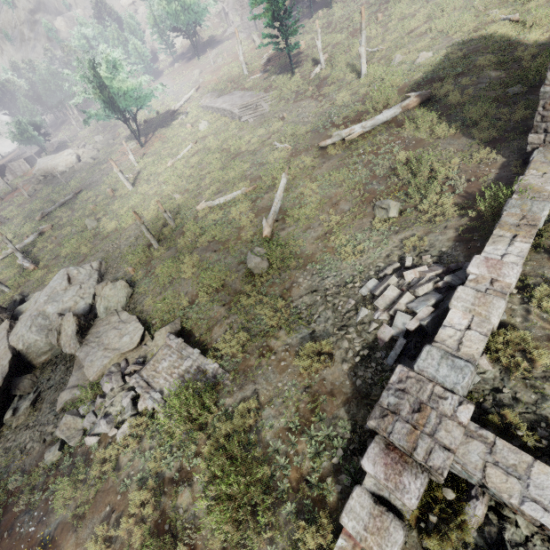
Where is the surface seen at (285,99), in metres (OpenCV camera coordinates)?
(0.93, -15.29, 24.58)

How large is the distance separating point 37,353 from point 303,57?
33.9m

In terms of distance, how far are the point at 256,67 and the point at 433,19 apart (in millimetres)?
21129

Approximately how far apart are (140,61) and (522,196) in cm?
7402

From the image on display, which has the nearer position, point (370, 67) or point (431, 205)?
point (431, 205)

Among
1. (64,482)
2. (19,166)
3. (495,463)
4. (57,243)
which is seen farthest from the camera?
(19,166)

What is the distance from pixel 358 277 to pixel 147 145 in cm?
3527

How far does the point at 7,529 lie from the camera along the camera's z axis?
805 centimetres

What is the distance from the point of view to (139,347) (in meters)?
11.3

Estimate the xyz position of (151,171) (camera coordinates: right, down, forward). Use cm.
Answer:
(-1186, -999, 2725)

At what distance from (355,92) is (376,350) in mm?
17732

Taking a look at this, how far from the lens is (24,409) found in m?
11.6

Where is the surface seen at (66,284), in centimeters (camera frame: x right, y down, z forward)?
(-1151, 54, 1570)

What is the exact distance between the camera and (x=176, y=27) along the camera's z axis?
5285 centimetres

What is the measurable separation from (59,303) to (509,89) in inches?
891

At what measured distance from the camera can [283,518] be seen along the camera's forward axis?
5604 millimetres

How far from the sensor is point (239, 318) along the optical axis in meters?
10.2

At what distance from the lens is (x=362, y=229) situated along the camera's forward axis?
10.7 metres

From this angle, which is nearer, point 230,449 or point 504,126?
point 230,449

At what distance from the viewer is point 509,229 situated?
677 centimetres

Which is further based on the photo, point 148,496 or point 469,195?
point 469,195

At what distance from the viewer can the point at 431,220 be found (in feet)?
31.0

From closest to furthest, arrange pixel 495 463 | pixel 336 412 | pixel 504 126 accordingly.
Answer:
pixel 495 463
pixel 336 412
pixel 504 126
